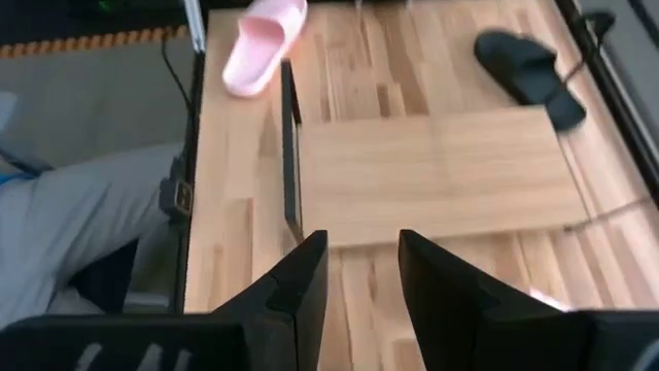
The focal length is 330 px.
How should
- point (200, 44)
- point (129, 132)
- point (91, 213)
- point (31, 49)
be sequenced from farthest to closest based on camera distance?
1. point (31, 49)
2. point (129, 132)
3. point (91, 213)
4. point (200, 44)

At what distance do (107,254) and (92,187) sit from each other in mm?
174

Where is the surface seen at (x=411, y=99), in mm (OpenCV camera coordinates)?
(134, -154, 598)

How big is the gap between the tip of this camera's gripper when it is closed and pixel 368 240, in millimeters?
348

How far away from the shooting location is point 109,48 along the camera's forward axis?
1.715 meters

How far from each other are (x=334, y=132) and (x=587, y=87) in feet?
1.579

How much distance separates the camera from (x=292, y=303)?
0.061m

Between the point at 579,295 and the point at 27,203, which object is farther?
the point at 27,203

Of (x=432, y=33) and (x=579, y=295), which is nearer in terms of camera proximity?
(x=579, y=295)

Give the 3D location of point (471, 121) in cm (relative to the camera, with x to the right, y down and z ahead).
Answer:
(21.4, -10.2, 52.9)

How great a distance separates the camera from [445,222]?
0.462 metres

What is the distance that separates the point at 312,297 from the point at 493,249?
1.603ft

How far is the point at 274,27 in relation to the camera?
0.597m

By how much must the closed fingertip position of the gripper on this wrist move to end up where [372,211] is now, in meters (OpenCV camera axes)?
(0.040, 0.018, 0.359)

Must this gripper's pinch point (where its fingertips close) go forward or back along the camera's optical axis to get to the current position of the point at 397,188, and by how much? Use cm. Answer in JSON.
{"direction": "forward", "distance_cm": 37.3}

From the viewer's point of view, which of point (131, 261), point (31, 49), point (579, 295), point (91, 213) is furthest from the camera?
point (31, 49)

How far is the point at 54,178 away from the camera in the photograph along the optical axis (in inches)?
28.92

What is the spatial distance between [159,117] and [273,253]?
1.342 metres

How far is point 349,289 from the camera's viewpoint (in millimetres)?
472

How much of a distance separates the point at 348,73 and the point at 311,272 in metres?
0.593

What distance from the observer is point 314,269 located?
7.5 cm

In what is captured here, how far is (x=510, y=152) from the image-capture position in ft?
1.661

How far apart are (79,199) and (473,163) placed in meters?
0.802

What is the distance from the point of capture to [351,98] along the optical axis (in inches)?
23.58

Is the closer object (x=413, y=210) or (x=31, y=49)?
(x=413, y=210)

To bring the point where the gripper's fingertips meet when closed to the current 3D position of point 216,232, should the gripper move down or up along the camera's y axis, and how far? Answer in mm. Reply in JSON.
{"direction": "down", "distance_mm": 52}

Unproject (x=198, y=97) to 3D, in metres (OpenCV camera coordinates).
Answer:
(-0.250, -0.160, 0.602)
